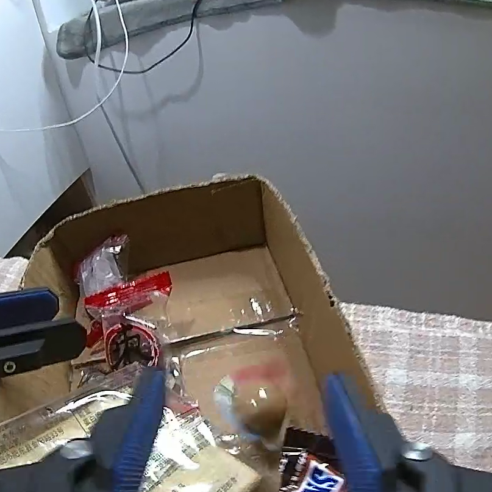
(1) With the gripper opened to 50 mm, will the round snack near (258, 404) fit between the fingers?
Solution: Yes
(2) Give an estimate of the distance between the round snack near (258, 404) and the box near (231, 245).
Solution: 136 mm
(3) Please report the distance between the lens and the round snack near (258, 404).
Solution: 174 mm
